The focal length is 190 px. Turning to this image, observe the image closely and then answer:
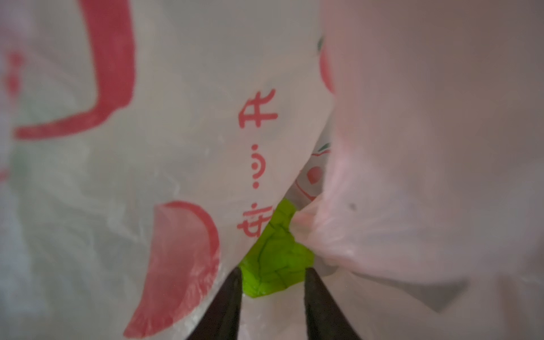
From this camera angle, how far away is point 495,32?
17.6cm

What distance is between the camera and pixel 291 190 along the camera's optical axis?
0.174 metres

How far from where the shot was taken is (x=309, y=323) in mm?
84

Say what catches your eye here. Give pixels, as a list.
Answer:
- green apple (276, 258)

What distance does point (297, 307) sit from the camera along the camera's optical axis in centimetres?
15.6

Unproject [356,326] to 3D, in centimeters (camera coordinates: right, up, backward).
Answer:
(6.6, -11.2, -14.5)

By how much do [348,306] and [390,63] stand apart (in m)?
0.207

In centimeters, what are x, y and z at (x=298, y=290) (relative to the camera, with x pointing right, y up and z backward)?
(2.3, -9.4, -15.8)

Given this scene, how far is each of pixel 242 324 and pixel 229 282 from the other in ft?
0.368

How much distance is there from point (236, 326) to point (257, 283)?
66 millimetres

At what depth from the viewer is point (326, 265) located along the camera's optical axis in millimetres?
157

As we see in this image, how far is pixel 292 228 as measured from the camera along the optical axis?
0.164 meters

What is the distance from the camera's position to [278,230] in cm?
16.5

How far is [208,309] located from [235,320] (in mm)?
22

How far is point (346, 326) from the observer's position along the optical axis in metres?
0.061
